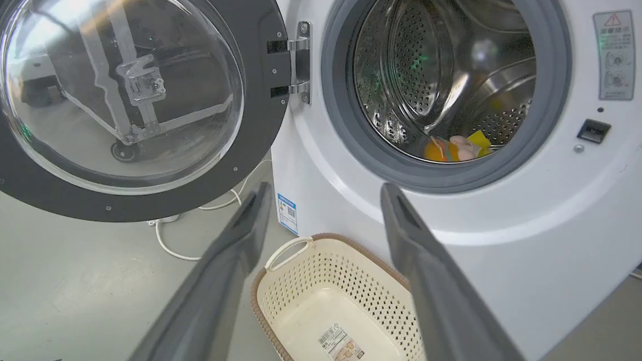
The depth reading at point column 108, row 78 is 31.0 cm.
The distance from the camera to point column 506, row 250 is 37.3 cm.
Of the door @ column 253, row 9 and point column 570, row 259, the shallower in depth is point column 570, row 259.
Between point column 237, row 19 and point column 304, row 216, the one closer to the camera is point column 237, row 19.
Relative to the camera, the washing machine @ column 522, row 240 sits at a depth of 35.2 cm.
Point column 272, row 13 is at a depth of 40.9 cm.
